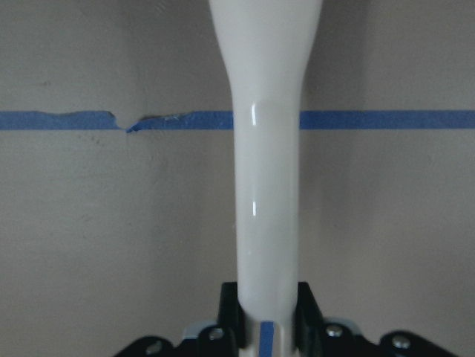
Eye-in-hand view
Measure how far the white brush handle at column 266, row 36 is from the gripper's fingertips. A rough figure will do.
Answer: 0.12 metres
